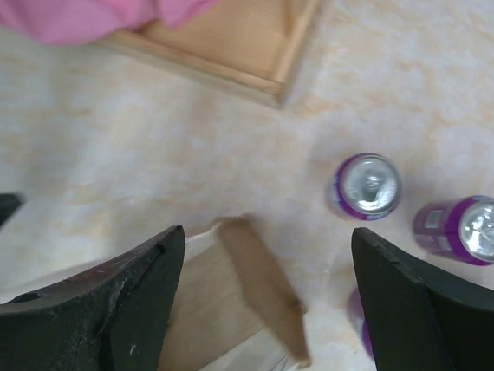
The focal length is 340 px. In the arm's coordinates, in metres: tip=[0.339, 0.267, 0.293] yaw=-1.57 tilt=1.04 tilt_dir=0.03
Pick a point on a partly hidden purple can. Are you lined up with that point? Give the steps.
Partly hidden purple can: pixel (355, 312)
Where the gripper would land if lowered straight down: (283, 239)
Error right in the picture ≈ 0.084 m
Error up in the picture ≈ -0.085 m
Picture right, in the arm's axes = (cos(yaw), sin(yaw)) = (cos(-1.57), sin(-1.57)) = (0.001, -1.000)
Picture up, in the arm's axes = (-sin(yaw), cos(yaw)) = (1.000, 0.001)
Move = error right · picture right + error up · picture up = 0.084 · (0.001, -1.000) + (-0.085) · (1.000, 0.001) = (-0.085, -0.084) m
Target = tip + move = (0.339, 0.267) + (-0.085, -0.084) = (0.254, 0.183) m
Distance to move = √((-0.085)² + (-0.084)²) = 0.120 m
Lined up (within 0.02 m)? 0.120 ≥ 0.02, so no
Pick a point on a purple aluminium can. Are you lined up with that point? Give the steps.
Purple aluminium can: pixel (474, 230)
Where the gripper would land if lowered straight down: (283, 239)
Error right in the picture ≈ 0.172 m
Error up in the picture ≈ 0.007 m
Picture right, in the arm's axes = (cos(yaw), sin(yaw)) = (cos(-1.57), sin(-1.57)) = (0.001, -1.000)
Picture up, in the arm's axes = (-sin(yaw), cos(yaw)) = (1.000, 0.001)
Move = error right · picture right + error up · picture up = 0.172 · (0.001, -1.000) + 0.007 · (1.000, 0.001) = (0.007, -0.172) m
Target = tip + move = (0.339, 0.267) + (0.007, -0.172) = (0.346, 0.095) m
Distance to move = √(0.007² + (-0.172)²) = 0.172 m
Lined up (within 0.02 m)? 0.172 ≥ 0.02, so no
